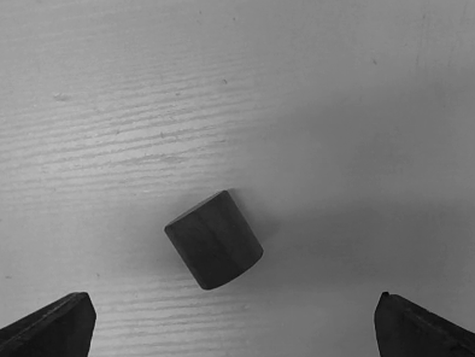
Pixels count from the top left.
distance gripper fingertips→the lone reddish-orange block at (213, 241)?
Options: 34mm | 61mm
34mm
